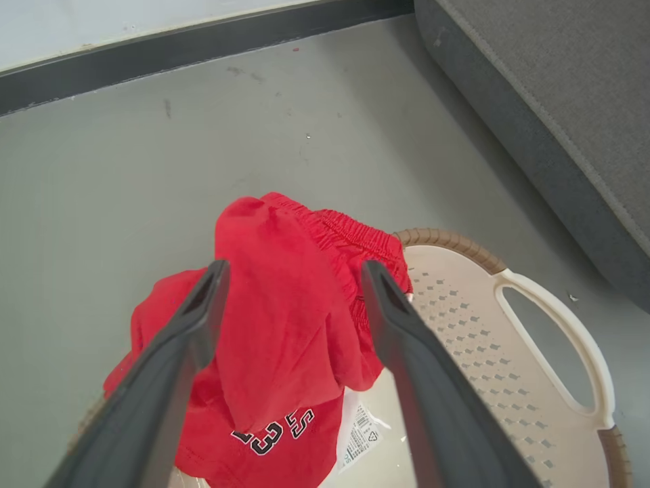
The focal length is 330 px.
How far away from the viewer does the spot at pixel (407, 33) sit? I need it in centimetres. 52.9 cm
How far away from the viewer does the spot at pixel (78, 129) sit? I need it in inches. 14.0 in
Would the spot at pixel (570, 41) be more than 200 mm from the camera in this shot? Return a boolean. True
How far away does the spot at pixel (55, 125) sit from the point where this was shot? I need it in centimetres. 35.0 cm
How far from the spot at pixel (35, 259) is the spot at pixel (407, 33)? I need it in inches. 23.0 in
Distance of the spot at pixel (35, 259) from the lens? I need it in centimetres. 30.0 cm
